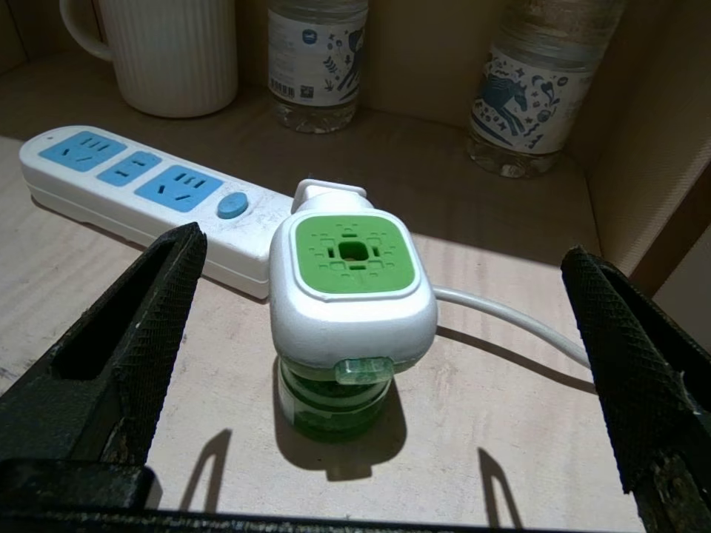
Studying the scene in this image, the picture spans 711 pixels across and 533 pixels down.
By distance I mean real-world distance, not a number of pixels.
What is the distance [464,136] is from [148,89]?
24.8cm

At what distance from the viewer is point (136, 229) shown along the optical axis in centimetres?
24.9

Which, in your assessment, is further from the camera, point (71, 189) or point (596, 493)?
point (71, 189)

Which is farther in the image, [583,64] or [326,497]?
[583,64]

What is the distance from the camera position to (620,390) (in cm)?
9.5

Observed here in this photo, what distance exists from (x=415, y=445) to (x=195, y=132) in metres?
0.279

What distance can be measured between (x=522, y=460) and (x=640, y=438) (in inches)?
4.85

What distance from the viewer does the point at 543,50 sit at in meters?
0.292

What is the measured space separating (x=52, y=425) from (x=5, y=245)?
0.785 feet

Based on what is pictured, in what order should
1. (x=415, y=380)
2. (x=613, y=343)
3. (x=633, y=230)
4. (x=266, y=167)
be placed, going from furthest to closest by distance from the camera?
(x=266, y=167), (x=633, y=230), (x=415, y=380), (x=613, y=343)

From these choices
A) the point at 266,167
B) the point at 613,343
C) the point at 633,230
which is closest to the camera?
the point at 613,343

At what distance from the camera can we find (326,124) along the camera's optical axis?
36.8cm

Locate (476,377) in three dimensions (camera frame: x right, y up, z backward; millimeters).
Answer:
(57, -52, -226)

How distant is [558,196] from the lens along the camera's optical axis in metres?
0.345

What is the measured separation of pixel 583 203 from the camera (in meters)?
0.342

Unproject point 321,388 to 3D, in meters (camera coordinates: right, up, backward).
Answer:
(-0.012, -0.041, -0.162)

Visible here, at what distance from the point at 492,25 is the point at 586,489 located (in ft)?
1.014

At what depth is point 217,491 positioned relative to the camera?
0.580 ft

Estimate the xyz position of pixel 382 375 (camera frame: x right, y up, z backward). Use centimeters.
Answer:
(0.8, -3.1, -13.6)

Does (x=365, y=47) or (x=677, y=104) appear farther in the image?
(x=365, y=47)

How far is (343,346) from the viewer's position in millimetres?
132

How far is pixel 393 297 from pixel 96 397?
0.280ft

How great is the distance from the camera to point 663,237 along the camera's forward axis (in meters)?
0.244
